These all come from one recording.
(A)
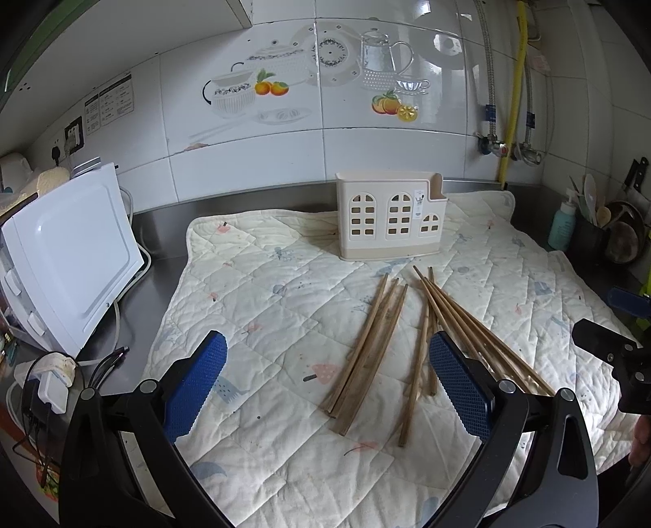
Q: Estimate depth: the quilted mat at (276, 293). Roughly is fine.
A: Approximately 0.37 m.
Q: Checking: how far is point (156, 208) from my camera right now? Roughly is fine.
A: 0.47 m from the camera.
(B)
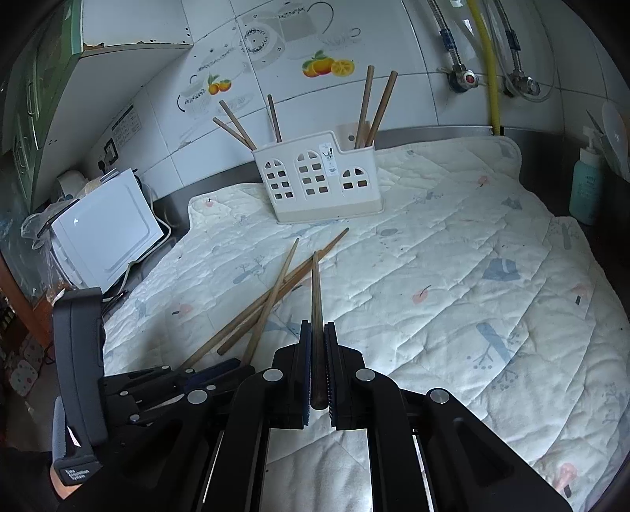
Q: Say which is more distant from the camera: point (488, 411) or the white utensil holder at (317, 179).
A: The white utensil holder at (317, 179) lies farther out.
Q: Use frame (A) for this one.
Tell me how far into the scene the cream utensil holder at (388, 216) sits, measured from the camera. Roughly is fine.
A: The camera is 0.39 m from the cream utensil holder at (388, 216).
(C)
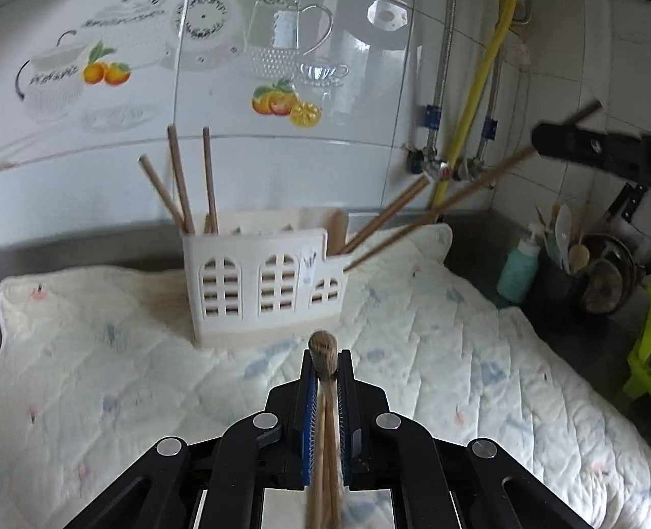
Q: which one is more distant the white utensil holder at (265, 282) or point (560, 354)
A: Point (560, 354) is farther.
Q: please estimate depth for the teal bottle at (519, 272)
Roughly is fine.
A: Close to 0.52 m.
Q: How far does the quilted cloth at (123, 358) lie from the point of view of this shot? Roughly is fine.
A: Close to 0.29 m.
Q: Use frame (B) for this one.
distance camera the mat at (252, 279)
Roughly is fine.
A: 0.31 m.
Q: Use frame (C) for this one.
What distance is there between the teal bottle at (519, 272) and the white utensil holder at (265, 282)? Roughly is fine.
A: Somewhere around 0.47 m.
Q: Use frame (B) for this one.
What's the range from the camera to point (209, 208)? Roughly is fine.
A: 0.57 m or so.
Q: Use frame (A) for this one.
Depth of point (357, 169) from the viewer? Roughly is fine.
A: Around 0.49 m.
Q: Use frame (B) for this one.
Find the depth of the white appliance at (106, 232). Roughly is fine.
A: Maybe 0.45 m.
